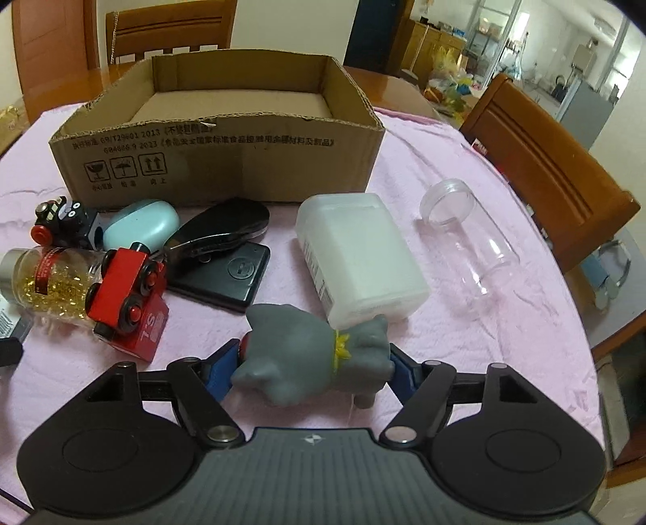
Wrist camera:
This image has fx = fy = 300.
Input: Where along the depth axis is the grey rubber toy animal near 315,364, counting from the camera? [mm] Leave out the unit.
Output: 119
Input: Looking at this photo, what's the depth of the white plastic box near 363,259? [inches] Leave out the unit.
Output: 6.8
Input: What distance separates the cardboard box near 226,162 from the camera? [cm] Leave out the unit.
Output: 19.2
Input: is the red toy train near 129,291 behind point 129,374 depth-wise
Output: Yes
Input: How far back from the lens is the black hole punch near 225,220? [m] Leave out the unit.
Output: 0.196
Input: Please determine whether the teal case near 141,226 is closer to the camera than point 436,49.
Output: Yes
